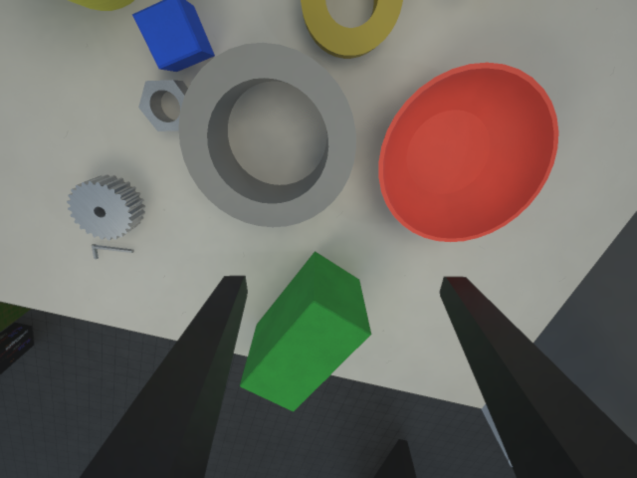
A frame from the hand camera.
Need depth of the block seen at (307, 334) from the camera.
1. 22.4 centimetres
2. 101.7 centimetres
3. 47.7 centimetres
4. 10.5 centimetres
1. 22.4 centimetres

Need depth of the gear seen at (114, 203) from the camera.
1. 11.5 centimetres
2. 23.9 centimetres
2. 23.9 centimetres

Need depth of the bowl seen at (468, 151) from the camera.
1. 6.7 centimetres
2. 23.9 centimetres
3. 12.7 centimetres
2. 23.9 centimetres

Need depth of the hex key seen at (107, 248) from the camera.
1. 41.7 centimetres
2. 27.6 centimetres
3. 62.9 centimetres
2. 27.6 centimetres

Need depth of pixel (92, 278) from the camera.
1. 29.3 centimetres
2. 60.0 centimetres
1. 29.3 centimetres

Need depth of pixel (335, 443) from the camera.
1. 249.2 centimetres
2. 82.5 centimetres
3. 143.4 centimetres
3. 143.4 centimetres

